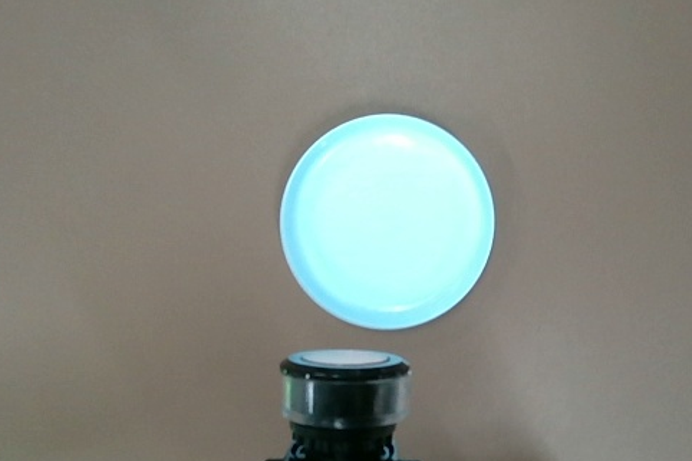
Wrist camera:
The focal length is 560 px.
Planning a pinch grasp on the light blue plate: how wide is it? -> approx. 7.3 inches
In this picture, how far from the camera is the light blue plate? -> approx. 19.6 inches
